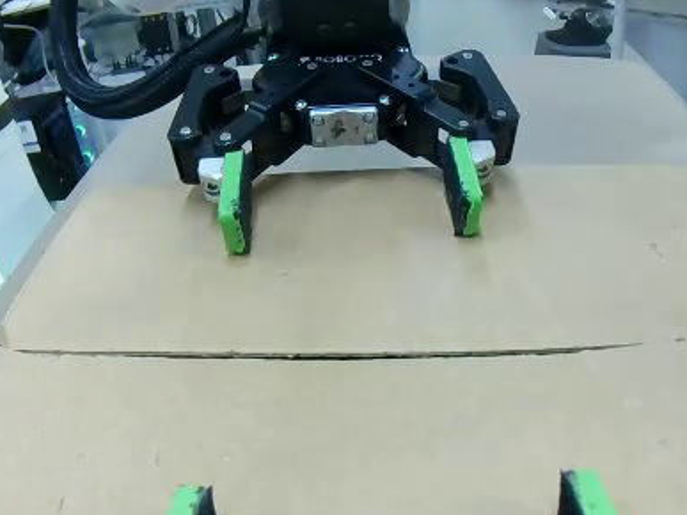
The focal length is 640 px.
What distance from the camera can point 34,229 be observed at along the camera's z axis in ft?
2.199

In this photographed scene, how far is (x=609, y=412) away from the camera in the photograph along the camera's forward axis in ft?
0.530

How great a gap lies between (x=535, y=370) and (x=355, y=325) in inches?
2.54

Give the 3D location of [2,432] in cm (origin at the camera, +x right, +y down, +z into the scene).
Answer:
(-10.3, 5.0, 16.8)

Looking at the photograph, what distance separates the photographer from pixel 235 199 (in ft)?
0.858

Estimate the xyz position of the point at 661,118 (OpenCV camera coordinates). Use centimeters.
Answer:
(31.7, -14.6, 58.2)

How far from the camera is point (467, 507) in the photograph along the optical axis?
0.142 meters

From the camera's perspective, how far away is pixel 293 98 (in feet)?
0.948

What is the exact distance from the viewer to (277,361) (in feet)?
0.620

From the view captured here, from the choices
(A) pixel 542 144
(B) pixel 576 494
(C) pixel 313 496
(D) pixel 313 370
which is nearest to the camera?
(B) pixel 576 494

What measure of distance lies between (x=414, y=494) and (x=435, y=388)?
0.036m

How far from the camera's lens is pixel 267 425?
0.553 ft

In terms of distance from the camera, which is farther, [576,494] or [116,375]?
[116,375]

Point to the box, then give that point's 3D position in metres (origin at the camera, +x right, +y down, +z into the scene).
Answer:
[377,423], at (0.009, 0.044, 0.166)

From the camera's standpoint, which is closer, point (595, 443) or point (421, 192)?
point (595, 443)

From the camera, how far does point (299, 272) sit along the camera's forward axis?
0.254 metres

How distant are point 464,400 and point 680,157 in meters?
0.455

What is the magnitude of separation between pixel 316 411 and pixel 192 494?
0.172 feet
